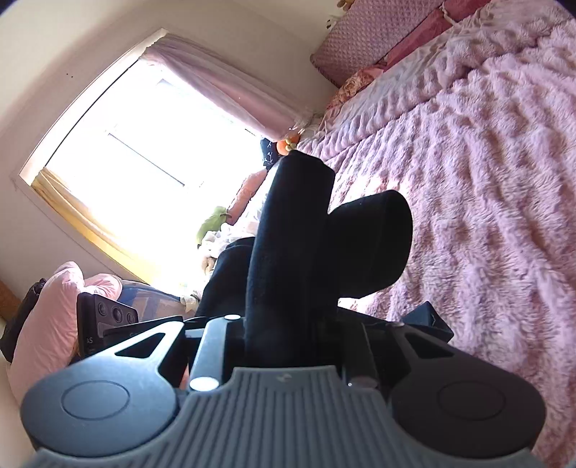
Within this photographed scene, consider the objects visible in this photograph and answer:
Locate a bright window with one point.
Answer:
[143,162]

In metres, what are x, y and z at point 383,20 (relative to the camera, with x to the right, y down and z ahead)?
(0.685, -1.543, 1.307)

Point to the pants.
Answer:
(295,245)

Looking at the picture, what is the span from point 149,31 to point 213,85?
92.7 cm

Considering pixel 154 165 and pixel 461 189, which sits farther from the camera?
pixel 154 165

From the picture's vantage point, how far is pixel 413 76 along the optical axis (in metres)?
0.714

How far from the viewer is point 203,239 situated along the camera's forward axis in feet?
5.798

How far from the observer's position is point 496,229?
10.21 inches

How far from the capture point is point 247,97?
1766 millimetres

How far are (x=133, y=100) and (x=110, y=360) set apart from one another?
2.761 metres

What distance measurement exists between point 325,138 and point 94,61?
6.437 ft

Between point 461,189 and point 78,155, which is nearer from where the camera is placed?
point 461,189

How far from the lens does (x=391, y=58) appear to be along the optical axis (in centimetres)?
142.7

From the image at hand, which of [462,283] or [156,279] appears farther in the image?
[156,279]

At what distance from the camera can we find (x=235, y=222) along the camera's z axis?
1.963 meters

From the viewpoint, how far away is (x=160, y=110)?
2185 mm

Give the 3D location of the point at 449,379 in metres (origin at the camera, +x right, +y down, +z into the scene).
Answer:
(0.041, 0.034, 0.051)

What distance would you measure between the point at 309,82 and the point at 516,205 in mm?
2166

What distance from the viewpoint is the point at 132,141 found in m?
2.086
